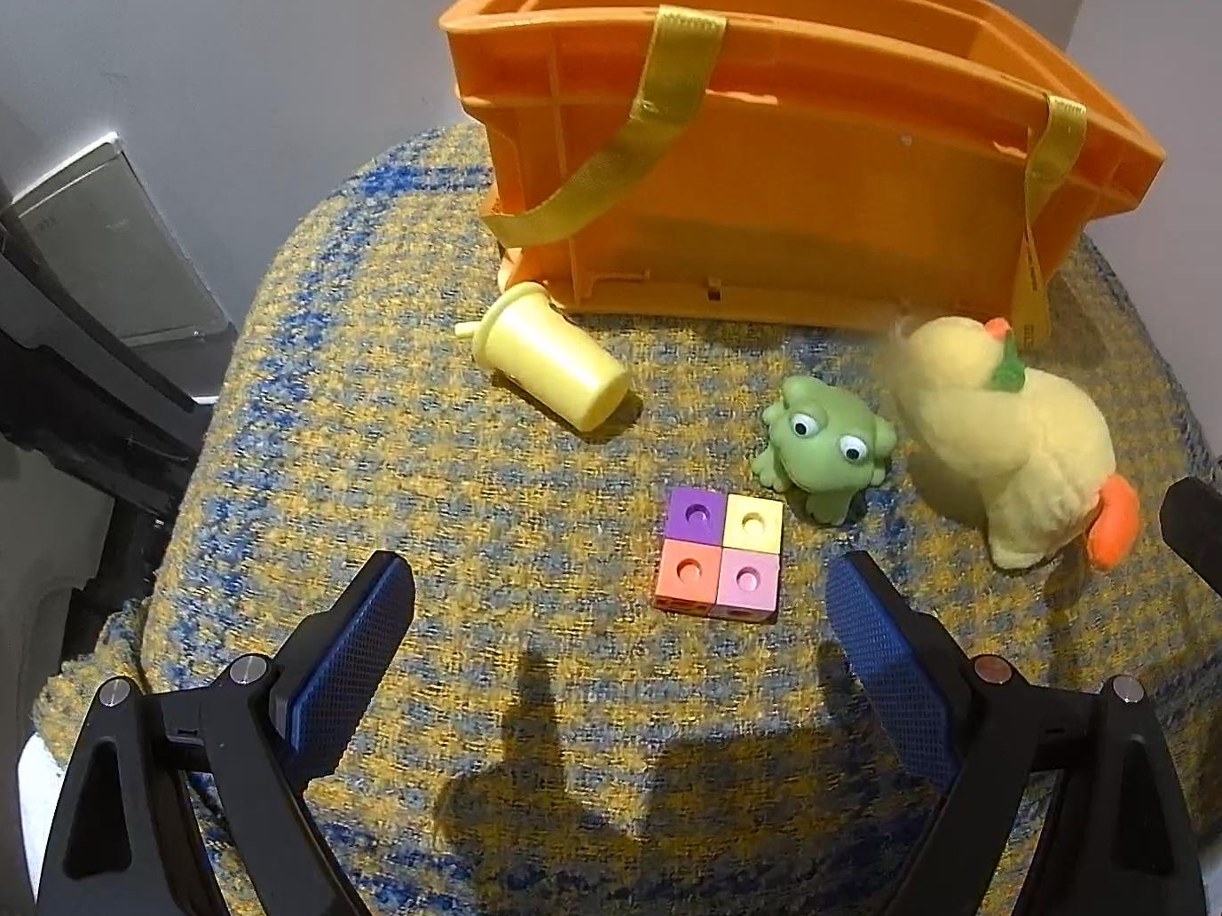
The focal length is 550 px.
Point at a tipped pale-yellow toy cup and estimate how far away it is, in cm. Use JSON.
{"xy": [551, 369], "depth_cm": 20.2}
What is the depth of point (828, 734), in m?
0.15
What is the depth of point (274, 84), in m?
0.34
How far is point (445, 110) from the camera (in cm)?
38.2
